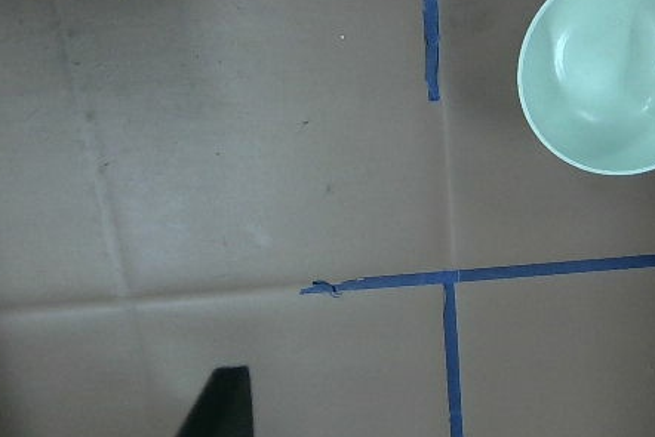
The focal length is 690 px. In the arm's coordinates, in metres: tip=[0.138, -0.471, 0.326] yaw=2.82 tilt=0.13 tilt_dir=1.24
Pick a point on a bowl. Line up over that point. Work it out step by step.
Bowl: pixel (629, 51)
Going straight down, the gripper lands at: (425, 110)
Offset right in the picture: about 0.138 m
Offset up in the picture: about 0.041 m
Picture right, in the arm's axes = (cos(yaw), sin(yaw)) = (cos(2.82), sin(2.82)) = (-0.949, 0.316)
Picture up, in the arm's axes = (-sin(yaw), cos(yaw)) = (-0.316, -0.949)
Move = offset right * picture right + offset up * picture up = 0.138 * (-0.949, 0.316) + 0.041 * (-0.316, -0.949) = (-0.144, 0.005) m
Goal = tip + move = (0.138, -0.471) + (-0.144, 0.005) = (-0.006, -0.466) m
Distance to move = sqrt((-0.144)^2 + 0.005^2) = 0.144 m
Lined up before the move (within 0.02 m)? 0.144 >= 0.02, so no
